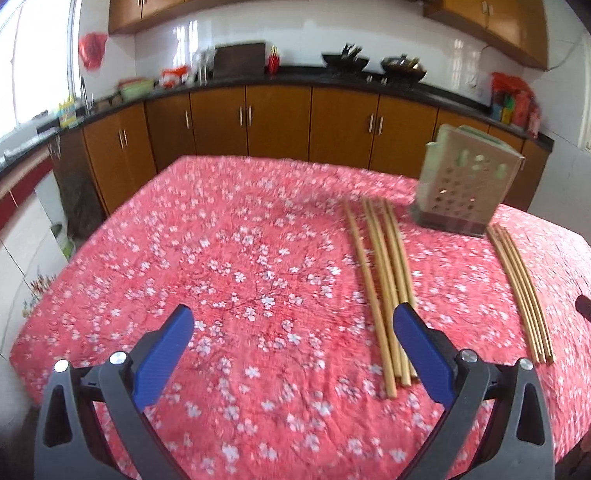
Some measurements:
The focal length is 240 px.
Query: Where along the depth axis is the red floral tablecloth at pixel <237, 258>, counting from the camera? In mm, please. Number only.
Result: 246
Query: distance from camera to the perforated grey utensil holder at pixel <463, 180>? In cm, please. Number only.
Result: 24.7
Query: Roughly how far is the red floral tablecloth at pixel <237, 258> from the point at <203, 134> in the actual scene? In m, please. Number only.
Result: 1.442
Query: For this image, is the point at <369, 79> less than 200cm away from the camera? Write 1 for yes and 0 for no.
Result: 1
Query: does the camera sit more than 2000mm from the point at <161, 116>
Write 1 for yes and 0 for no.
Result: 0
